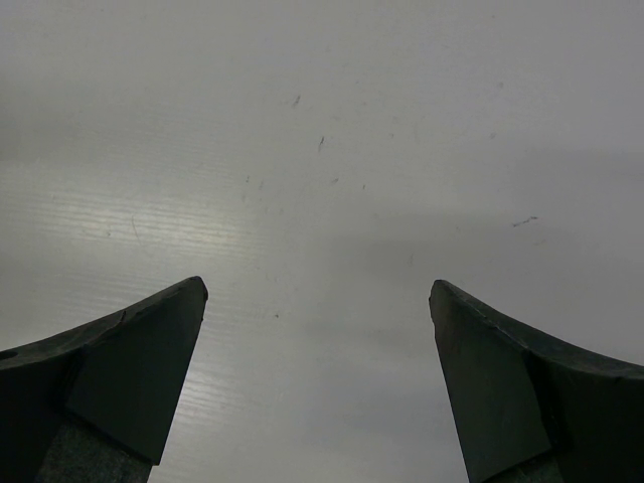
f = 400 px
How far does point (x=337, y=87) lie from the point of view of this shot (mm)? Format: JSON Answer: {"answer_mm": 284}
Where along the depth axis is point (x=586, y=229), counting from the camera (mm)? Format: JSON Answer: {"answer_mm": 269}
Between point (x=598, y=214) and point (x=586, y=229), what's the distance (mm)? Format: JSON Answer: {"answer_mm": 14}
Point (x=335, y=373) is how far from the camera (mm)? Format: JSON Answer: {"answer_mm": 256}
